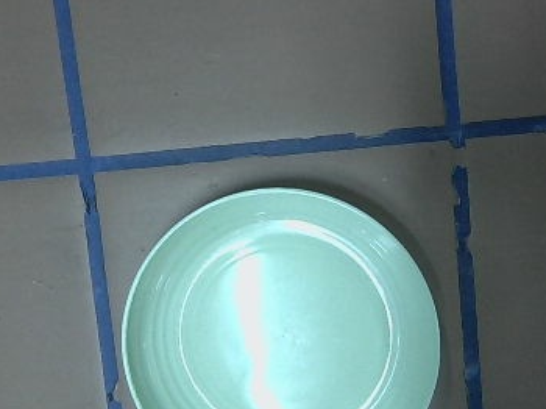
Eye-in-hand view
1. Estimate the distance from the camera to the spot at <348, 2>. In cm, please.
Approx. 45.2 cm.
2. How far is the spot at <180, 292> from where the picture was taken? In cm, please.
Approx. 47.9 cm.
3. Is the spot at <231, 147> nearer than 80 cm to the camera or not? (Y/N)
Y.
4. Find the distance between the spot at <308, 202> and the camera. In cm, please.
Approx. 46.1 cm.
